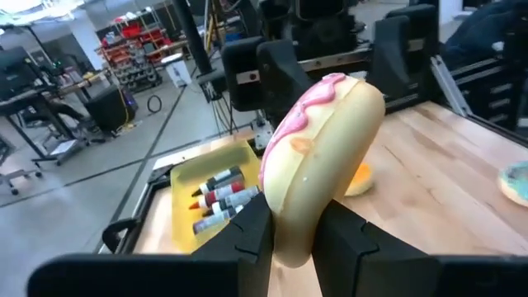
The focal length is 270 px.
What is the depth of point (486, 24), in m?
1.050
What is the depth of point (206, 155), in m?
0.632
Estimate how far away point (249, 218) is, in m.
0.076
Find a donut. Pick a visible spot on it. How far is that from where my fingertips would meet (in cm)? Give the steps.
Where the fingertips would meet: at (291, 197), depth ≈ 11.0 cm
Donut: at (322, 139), depth ≈ 7.5 cm
Forward = object depth − fingertip depth = 7.5 − 11.0 = -3.5 cm
Right of the fingertips ≈ 0.6 cm
Down from the fingertips ≈ -2.2 cm
Total distance = √(forward² + right² + down²) = √((-3.5)² + 0.6² + (-2.2)²) = 4.2 cm
